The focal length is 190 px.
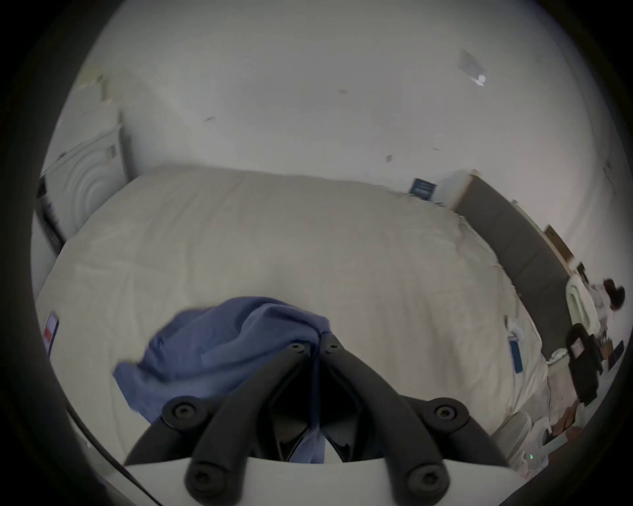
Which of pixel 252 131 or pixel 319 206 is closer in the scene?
pixel 319 206

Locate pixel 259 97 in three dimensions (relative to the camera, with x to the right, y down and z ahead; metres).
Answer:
(-0.272, -0.742, 0.652)

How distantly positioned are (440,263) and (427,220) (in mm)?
302

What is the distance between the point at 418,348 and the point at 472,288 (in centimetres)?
38.8

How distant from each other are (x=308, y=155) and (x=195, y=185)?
22.47 inches

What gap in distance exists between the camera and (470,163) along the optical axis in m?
0.875

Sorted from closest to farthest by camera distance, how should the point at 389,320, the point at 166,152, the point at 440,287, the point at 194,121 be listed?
the point at 389,320 < the point at 440,287 < the point at 194,121 < the point at 166,152

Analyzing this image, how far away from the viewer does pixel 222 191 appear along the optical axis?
664 mm

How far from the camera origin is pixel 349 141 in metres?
0.842

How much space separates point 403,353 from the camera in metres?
0.352

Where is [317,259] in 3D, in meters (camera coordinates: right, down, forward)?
(0.001, 0.015, 0.497)

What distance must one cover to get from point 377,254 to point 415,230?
0.286m

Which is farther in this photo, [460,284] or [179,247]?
[460,284]

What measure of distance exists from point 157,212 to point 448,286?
1041 mm

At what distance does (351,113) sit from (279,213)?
0.636 metres

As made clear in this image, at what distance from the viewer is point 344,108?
28.33 inches

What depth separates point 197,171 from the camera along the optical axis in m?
0.773

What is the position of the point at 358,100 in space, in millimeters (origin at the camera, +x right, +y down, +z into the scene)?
(199, -736, 690)

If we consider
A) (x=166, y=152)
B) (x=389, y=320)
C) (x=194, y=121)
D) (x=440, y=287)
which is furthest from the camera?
(x=166, y=152)

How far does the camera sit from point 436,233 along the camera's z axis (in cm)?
73.7

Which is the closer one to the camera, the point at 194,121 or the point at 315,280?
the point at 315,280

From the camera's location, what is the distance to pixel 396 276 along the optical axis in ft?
1.664

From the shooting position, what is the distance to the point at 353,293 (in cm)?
44.4
